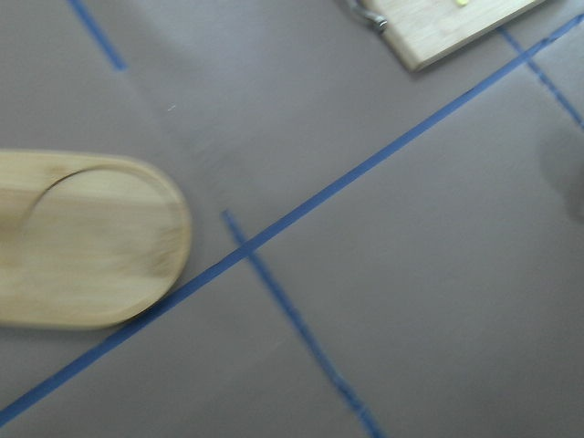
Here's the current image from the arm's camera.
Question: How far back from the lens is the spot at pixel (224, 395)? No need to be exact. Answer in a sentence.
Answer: The spot at pixel (224, 395) sits about 33cm away.

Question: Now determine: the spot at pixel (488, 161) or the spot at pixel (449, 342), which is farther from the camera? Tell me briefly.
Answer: Probably the spot at pixel (488, 161).

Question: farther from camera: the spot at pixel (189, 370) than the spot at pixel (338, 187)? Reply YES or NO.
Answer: NO.

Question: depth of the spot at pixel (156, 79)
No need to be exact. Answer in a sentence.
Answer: The spot at pixel (156, 79) sits about 40cm away.

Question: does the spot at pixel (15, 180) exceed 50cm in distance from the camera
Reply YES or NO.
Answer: NO.

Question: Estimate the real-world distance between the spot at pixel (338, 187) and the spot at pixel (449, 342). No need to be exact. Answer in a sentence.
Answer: I'd say 17cm.

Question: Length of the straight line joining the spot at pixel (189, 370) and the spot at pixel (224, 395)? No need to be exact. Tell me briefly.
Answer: Around 3cm, point to point.

